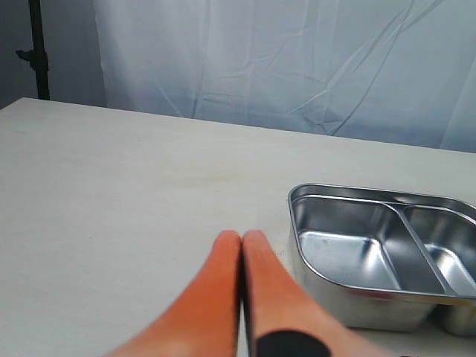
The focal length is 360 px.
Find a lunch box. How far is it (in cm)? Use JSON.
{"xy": [372, 302], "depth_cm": 29.7}
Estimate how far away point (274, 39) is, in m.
0.665
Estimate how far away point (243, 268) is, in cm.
9.7
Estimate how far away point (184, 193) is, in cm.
47.6
